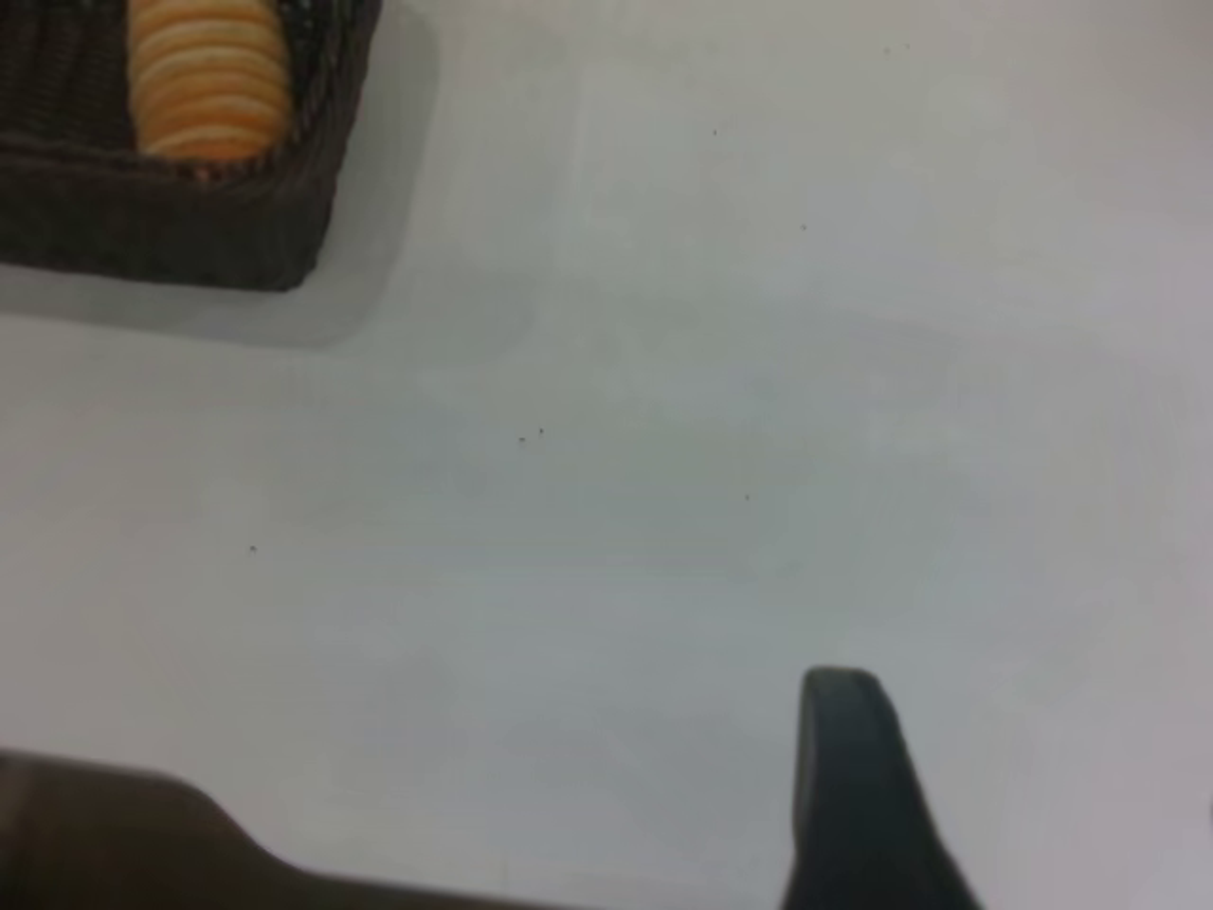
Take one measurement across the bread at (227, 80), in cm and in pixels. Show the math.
Actual size: about 6.2 cm
Edges: (129, 80), (289, 80)
Size in the image = 289 - 129 = 160 px
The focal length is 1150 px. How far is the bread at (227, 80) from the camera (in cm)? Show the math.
Distance = focal length * actual size / size in the image = 1150 * 6.2 / 160 = 44.6 cm
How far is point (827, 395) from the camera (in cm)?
48.7
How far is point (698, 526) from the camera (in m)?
0.459
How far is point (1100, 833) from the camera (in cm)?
41.4
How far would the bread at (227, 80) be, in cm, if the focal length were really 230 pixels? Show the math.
Distance = focal length * actual size / size in the image = 230 * 6.2 / 160 = 8.9 cm
